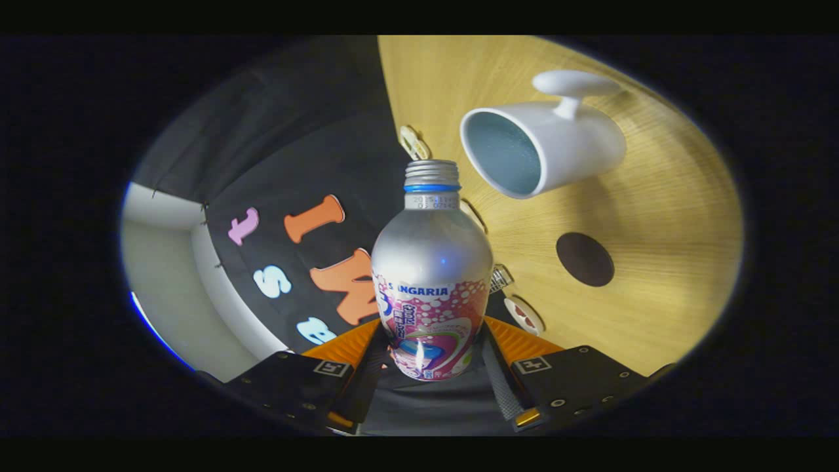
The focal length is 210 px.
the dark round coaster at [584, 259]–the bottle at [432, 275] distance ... 21.3 cm
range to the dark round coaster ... 20.0 cm
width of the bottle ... 6.1 cm
